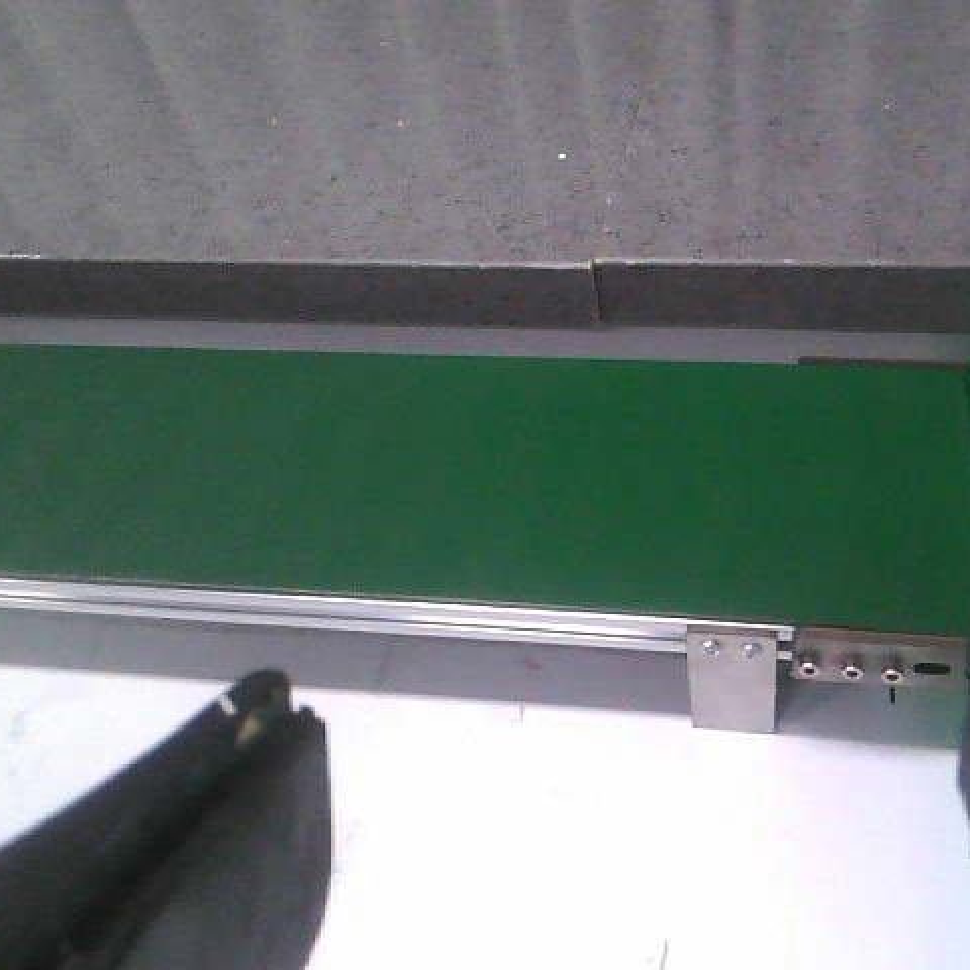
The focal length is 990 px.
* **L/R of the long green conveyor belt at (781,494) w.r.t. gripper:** right
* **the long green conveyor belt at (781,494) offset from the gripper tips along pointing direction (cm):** 27.8
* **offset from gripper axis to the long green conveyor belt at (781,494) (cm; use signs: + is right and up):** (6.2, -8.4)
